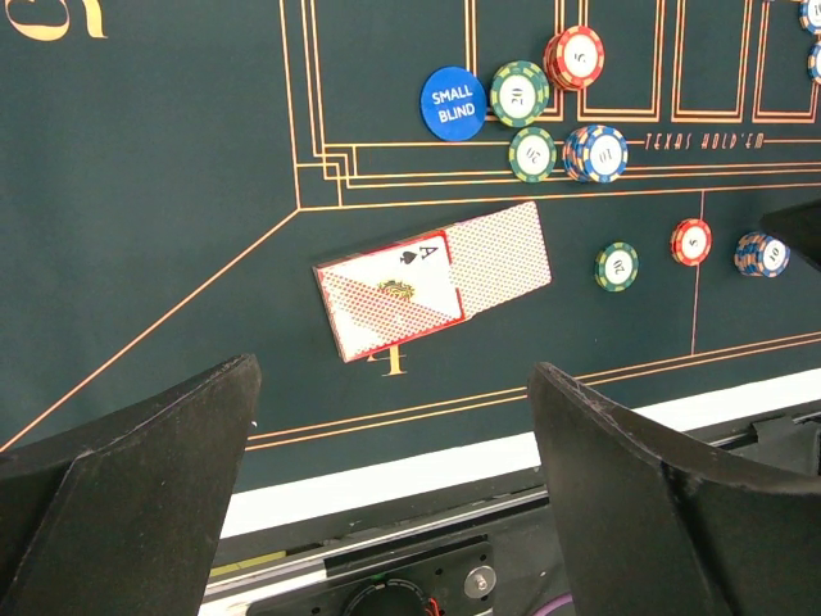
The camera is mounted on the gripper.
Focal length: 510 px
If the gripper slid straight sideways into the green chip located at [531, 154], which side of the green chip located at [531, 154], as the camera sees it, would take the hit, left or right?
left
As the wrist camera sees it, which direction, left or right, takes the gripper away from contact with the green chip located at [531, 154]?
left
